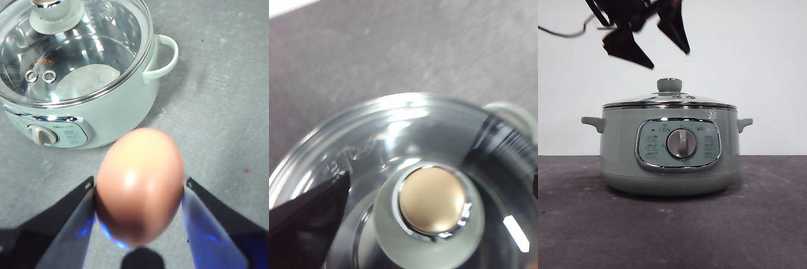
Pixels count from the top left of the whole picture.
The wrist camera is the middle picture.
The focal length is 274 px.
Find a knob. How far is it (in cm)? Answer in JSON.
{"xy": [431, 201], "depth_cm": 16.0}
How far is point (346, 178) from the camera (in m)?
0.12
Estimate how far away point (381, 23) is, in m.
0.54
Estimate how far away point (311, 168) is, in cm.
22.1
